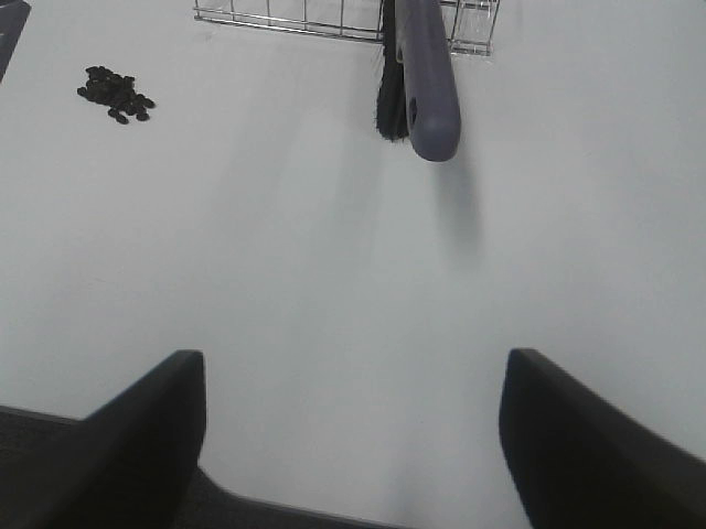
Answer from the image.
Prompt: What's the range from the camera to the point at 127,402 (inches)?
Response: About 3.6 inches

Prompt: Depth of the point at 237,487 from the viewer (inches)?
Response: About 12.7 inches

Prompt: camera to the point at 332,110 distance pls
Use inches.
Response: About 19.6 inches

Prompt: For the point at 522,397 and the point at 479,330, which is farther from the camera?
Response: The point at 479,330

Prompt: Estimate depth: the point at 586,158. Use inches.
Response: About 18.7 inches

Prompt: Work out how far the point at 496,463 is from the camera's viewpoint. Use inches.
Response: About 13.2 inches

